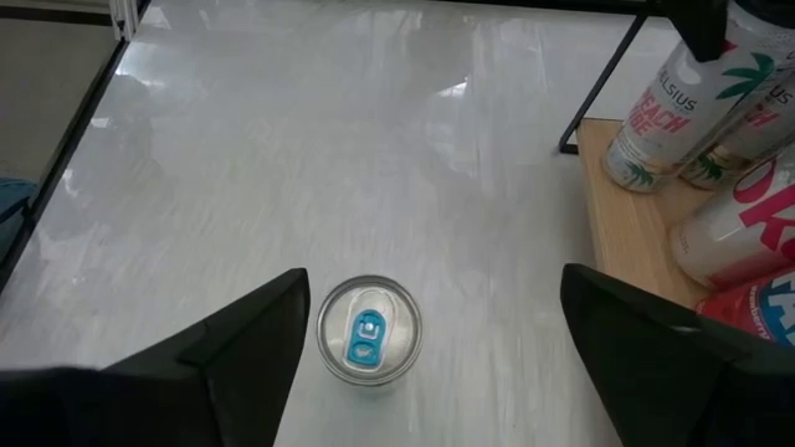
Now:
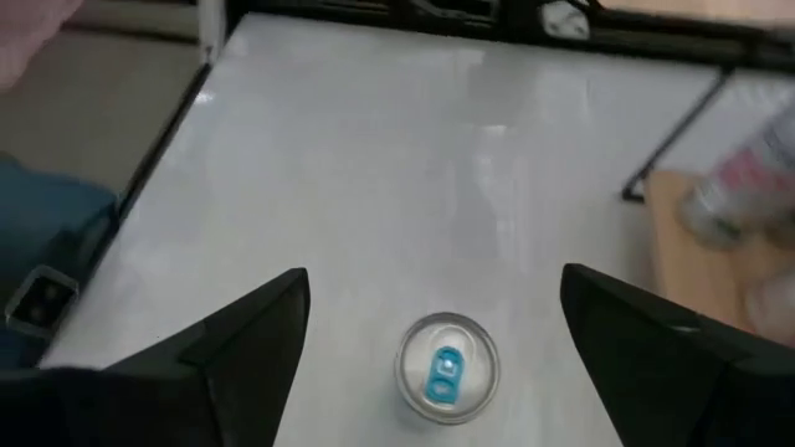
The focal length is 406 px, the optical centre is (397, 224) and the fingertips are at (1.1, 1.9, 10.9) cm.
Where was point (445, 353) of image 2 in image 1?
[366, 316]
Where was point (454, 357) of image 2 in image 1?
[375, 319]
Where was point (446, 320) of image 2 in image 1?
[368, 284]
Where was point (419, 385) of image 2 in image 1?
[340, 351]
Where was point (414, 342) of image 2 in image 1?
[334, 309]
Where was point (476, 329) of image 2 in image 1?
[397, 289]
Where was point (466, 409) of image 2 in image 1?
[389, 368]
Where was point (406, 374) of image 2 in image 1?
[327, 342]
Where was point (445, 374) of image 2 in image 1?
[366, 337]
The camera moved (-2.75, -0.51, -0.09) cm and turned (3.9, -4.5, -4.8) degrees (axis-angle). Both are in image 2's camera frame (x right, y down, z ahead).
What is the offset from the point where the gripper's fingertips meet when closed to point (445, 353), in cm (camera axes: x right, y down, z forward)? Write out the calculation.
Same point in image 1: (366, 316)
Lens distortion: small
With the camera's turn undone = (366, 316) rotated by (-3.9, 4.5, 4.8) degrees = (389, 343)
Shift in x = 389 − 445 = -56 px
Pixels from centre = 389 − 397 = -8 px
Depth = (focal length × move right − pixels from centre × move ahead) ÷ shift = (406 × (-2.75) − (-8) × (-0.09)) ÷ (-56) = (-1116.5 − 0.72) ÷ (-56) = -1117.22 ÷ (-56) = 20.0 cm
Right of the camera = (x − centre x) × depth ÷ focal length = (445 − 397) × 20.0 ÷ 406 = 2.4 cm
Down from the camera = (y − centre y) × depth ÷ focal length = (353 − 224) × 20.0 ÷ 406 = 6.4 cm
Offset = (right, down, depth) − fingertips = (2.4, 6.4, 20.0) − (1.1, 1.9, 10.9) = (1.3, 4.5, 9.1) cm
Between the fingers? no
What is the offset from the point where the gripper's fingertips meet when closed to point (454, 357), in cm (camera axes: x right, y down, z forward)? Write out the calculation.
Same point in image 1: (375, 319)
Lens distortion: small
With the camera's turn undone = (375, 319) rotated by (-3.9, 4.5, 4.8) degrees = (398, 348)
Shift in x = 398 − 454 = -56 px
Pixels from centre = 398 − 397 = 1 px
Depth = (focal length × move right − pixels from centre × move ahead) ÷ shift = (406 × (-2.75) − 1 × (-0.09)) ÷ (-56) = (-1116.5 − (-0.09)) ÷ (-56) = -1116.41 ÷ (-56) = 19.9 cm
Right of the camera = (x − centre x) × depth ÷ focal length = (454 − 397) × 19.9 ÷ 406 = 2.8 cm
Down from the camera = (y − centre y) × depth ÷ focal length = (357 − 224) × 19.9 ÷ 406 = 6.5 cm
Offset = (right, down, depth) − fingertips = (2.8, 6.5, 19.9) − (1.1, 1.9, 10.9) = (1.7, 4.6, 9.0) cm
Between the fingers? no
